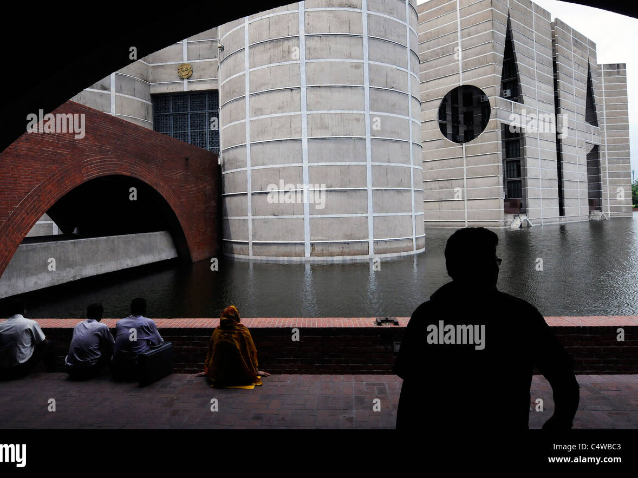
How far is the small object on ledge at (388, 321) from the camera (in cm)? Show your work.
Endpoints: (375, 321), (398, 321)
True size ≈ 32.2 cm
Size in the image = 398 − 375 = 23 px
Focal length ≈ 400 px
Distance from the camera = focal length × true size / size in the image = 400 × 32.2 / 23 = 560.0 cm
